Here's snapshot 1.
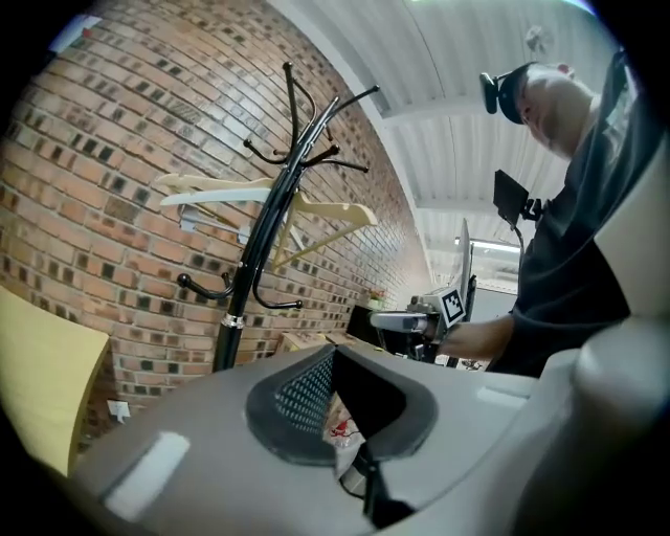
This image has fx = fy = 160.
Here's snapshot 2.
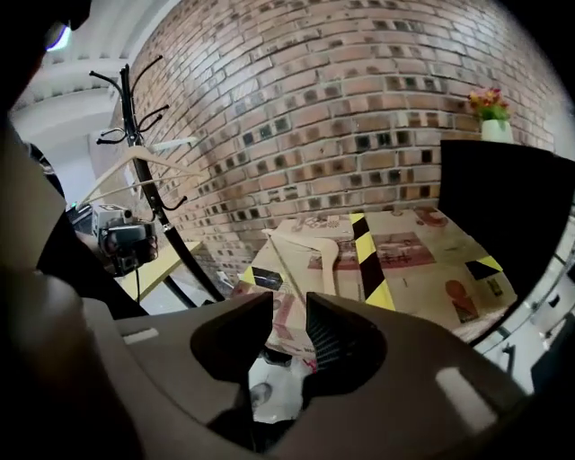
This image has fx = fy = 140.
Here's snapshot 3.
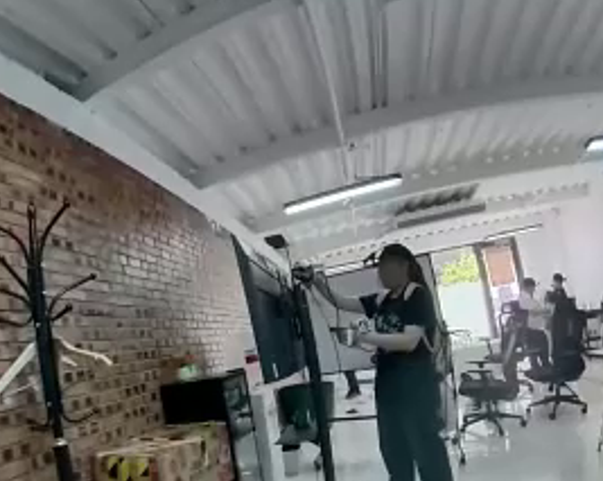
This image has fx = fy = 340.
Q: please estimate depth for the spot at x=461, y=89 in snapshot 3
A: 116.9 inches
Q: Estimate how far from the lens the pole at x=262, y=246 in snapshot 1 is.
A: 12.4 inches
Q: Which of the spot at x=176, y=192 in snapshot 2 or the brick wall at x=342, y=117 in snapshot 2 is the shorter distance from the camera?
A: the brick wall at x=342, y=117 in snapshot 2
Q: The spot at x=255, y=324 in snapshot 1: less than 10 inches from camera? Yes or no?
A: no
